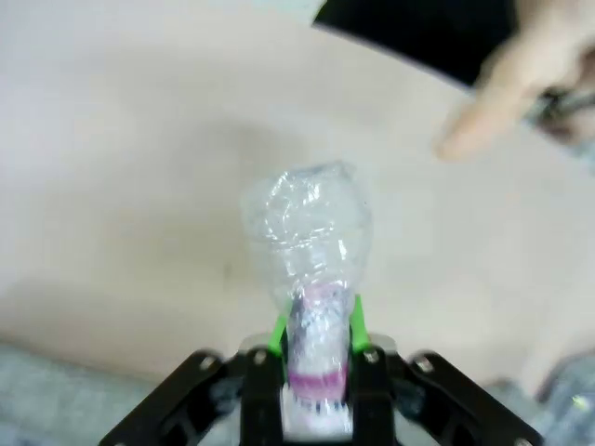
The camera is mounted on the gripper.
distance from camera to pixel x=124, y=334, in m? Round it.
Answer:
That's 0.22 m.
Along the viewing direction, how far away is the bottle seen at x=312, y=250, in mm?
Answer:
Looks like 124 mm.
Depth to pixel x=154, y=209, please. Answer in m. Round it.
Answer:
Maybe 0.21 m.
